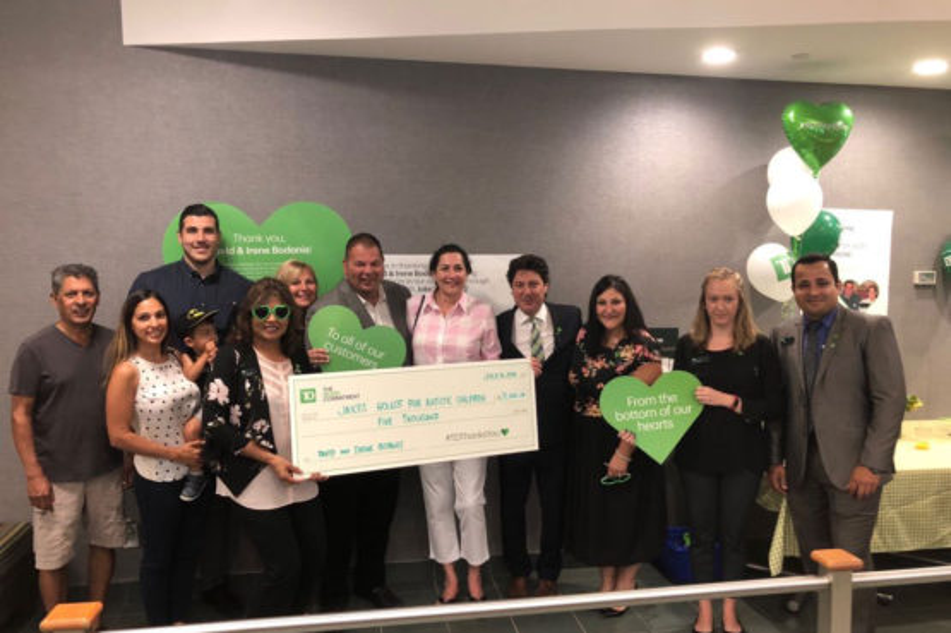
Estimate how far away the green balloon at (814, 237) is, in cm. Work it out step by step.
Edges: (791, 238), (840, 238)
True span ≈ 27.7 cm
Span in the image = 840 - 791 = 49 px
Focal length ≈ 640 px
Distance = focal length × true span / span in the image = 640 × 27.7 / 49 = 361.8 cm
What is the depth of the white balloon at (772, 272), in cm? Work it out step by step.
Edges: (775, 242), (775, 301)
True span ≈ 32.9 cm
Span in the image = 301 - 242 = 59 px
Distance = focal length × true span / span in the image = 640 × 32.9 / 59 = 356.9 cm
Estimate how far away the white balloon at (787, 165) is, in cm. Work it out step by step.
Edges: (766, 174), (814, 174)
True span ≈ 26.0 cm
Span in the image = 814 - 766 = 48 px
Distance = focal length × true span / span in the image = 640 × 26.0 / 48 = 346.7 cm
